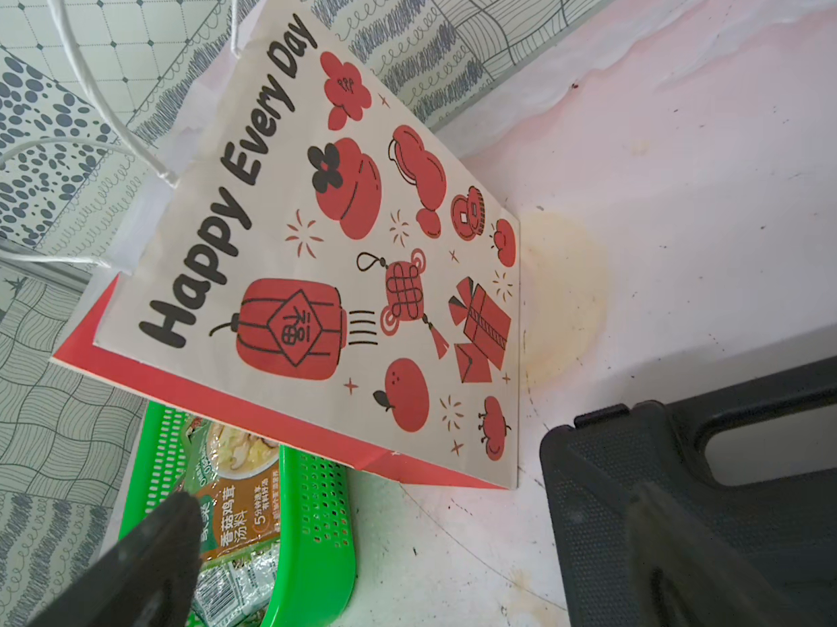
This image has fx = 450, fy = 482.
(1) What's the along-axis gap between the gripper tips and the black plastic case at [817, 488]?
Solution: 5.3 cm
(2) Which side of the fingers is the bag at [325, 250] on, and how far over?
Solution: left by 4.3 cm
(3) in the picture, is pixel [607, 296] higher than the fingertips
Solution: yes
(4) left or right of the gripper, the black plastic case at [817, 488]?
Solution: right
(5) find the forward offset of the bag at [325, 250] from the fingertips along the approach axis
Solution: 14.4 cm
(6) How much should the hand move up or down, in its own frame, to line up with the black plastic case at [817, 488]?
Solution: down by 6.2 cm
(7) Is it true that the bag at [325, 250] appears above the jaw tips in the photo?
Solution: yes
